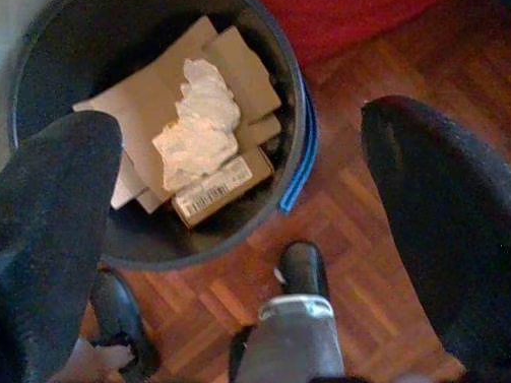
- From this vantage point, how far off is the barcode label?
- 486 mm
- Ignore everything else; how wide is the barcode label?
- 30 mm
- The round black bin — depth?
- 426 mm
